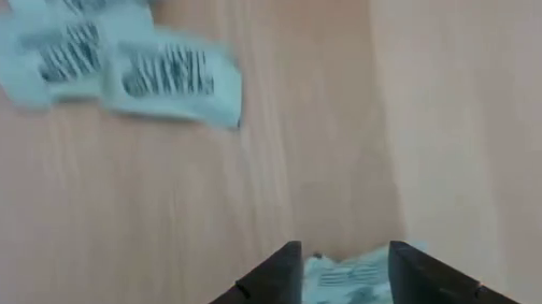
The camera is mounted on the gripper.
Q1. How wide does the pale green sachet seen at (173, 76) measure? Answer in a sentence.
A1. The physical width of the pale green sachet seen at (173, 76) comes out to 1.3 inches.

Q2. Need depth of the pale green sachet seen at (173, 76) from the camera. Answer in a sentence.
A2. Seen from the camera, the pale green sachet seen at (173, 76) lies at a depth of 5.4 inches.

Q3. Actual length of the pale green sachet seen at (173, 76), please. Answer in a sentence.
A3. Along its longest axis, the pale green sachet seen at (173, 76) measures 2.0 inches.

